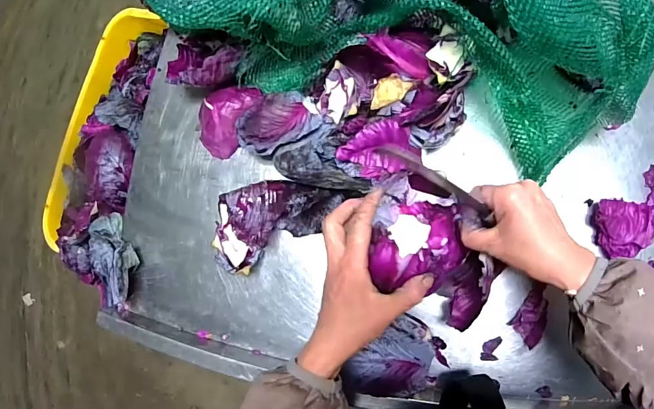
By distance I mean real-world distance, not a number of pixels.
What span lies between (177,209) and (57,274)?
137.9cm

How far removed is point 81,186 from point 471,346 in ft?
2.324

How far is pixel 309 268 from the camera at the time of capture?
453 millimetres

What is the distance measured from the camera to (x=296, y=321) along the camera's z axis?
45.1cm

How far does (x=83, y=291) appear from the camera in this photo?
1362 millimetres

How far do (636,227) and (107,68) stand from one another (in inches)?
40.90

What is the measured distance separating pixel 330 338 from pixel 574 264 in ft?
0.682

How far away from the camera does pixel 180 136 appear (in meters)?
0.493

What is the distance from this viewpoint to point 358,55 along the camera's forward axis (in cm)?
41.9

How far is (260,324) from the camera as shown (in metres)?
0.459

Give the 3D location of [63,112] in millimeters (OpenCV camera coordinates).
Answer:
(-1180, -406, 1487)

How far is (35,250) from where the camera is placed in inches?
57.85

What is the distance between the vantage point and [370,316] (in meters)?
0.326

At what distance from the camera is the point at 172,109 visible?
50.1cm

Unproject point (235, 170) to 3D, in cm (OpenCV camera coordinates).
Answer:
(-11.0, -4.1, 47.4)

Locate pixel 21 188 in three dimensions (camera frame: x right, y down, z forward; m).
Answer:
(-1.447, -0.076, 1.505)
